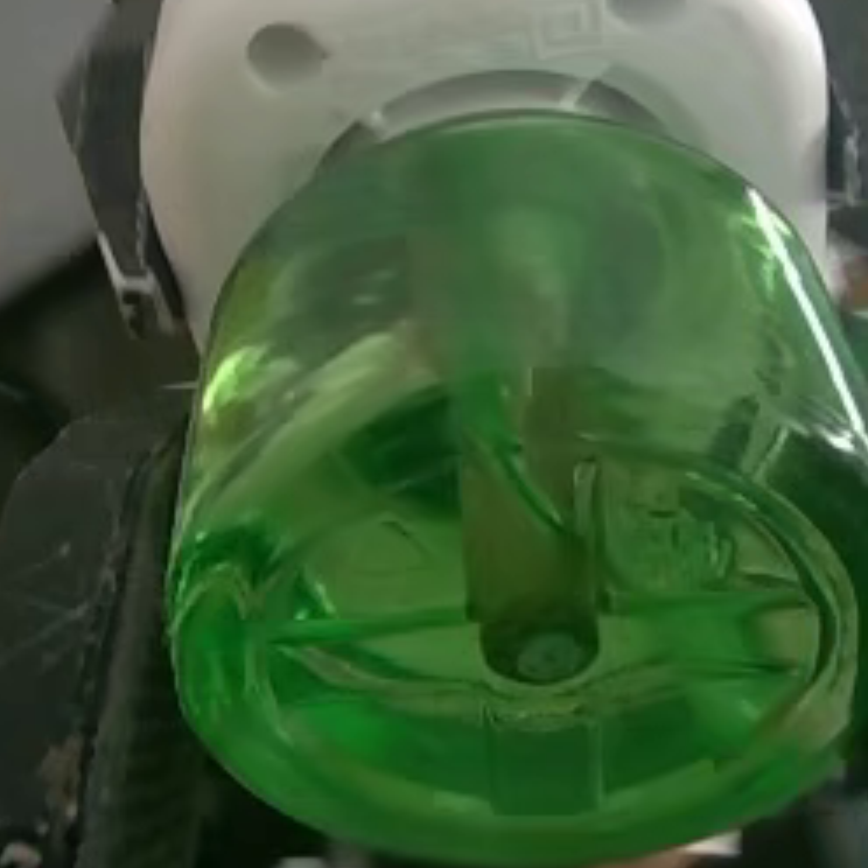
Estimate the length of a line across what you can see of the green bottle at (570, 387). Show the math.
Physical size ≈ 4.5 cm
Edges: (505, 861), (607, 123)
Size in pixels = √((607 − 505)² + (861 − 123)²) = 745 px
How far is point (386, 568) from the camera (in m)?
0.073
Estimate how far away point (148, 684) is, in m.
0.069
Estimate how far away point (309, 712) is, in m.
0.077
